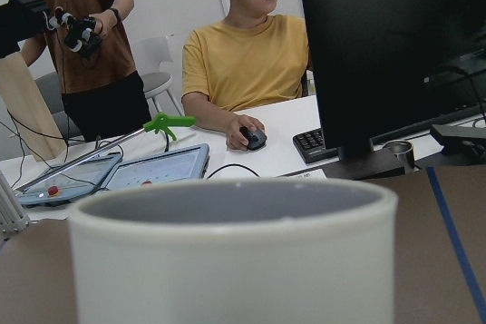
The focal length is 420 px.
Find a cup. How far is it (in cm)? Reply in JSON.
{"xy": [251, 281], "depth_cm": 10.6}
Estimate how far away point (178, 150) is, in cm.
118.9
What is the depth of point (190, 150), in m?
1.169
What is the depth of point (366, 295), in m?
0.124
